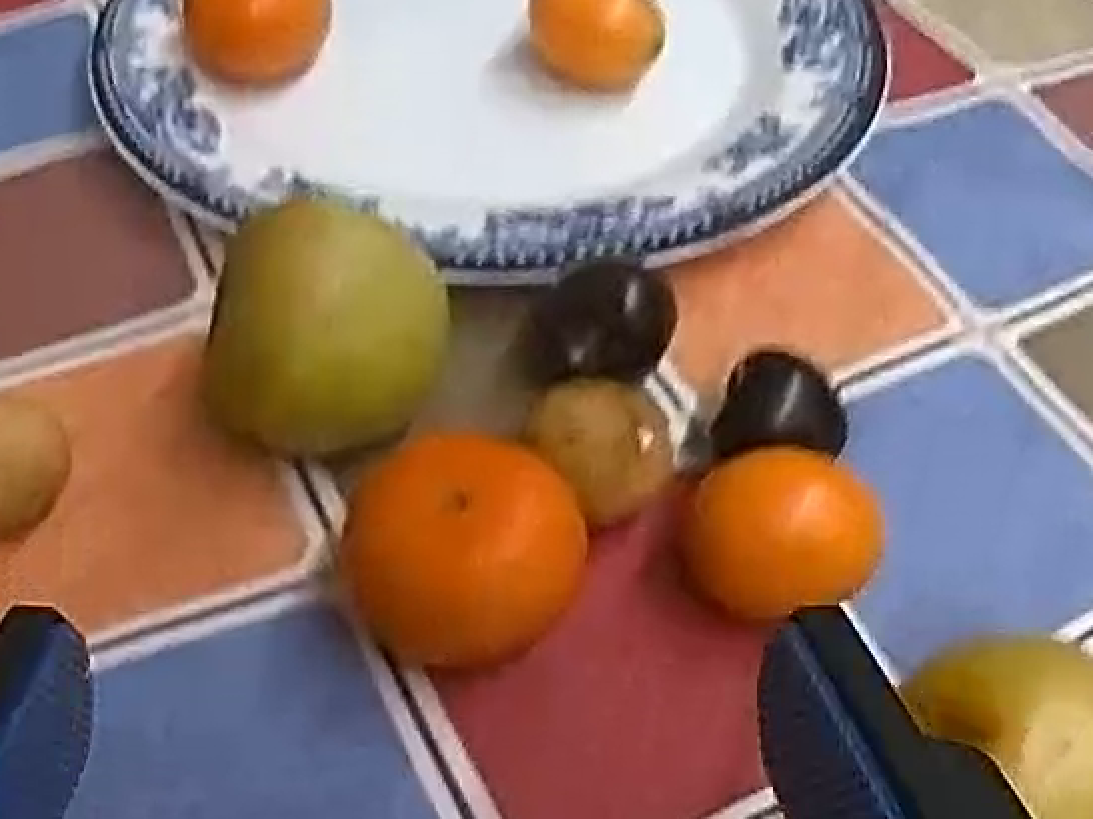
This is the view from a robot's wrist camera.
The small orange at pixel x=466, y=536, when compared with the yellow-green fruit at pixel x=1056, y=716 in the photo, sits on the left.
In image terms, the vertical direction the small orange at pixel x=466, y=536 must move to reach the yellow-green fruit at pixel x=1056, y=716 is down.
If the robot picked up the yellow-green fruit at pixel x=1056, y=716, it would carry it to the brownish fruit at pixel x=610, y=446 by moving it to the left in the frame.
